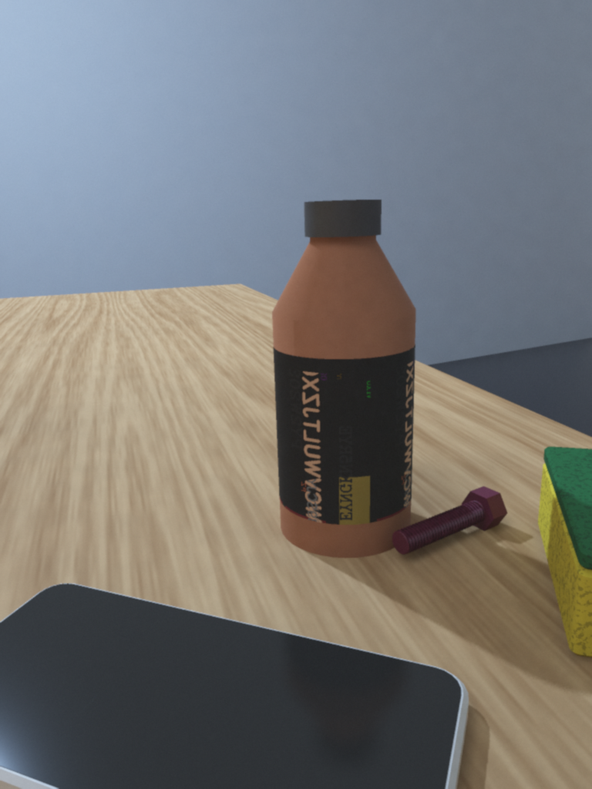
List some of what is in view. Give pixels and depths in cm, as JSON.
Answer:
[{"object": "bottle", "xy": [344, 387], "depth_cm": 22.9}]

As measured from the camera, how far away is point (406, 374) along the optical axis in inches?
9.43

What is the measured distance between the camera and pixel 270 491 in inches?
12.26

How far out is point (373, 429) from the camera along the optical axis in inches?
9.26

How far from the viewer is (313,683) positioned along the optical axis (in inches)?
6.77

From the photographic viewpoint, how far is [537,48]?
4223 millimetres

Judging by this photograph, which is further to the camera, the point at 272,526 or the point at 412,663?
the point at 272,526

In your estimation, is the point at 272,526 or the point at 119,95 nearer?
the point at 272,526

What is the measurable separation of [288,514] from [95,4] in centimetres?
345.2

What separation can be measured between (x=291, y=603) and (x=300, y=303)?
11.0 centimetres

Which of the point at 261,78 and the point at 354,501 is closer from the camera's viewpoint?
the point at 354,501

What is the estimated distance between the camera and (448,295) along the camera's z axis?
14.350 feet

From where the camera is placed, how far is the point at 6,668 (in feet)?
0.59

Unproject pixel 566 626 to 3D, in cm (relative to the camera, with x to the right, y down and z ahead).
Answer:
(8.7, 7.4, 19.7)

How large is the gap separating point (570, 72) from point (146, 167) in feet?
10.48

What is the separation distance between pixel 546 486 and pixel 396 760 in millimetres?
139

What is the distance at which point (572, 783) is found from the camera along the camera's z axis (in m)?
0.15

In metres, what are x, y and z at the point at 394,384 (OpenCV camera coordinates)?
(0.038, -0.004, 0.235)
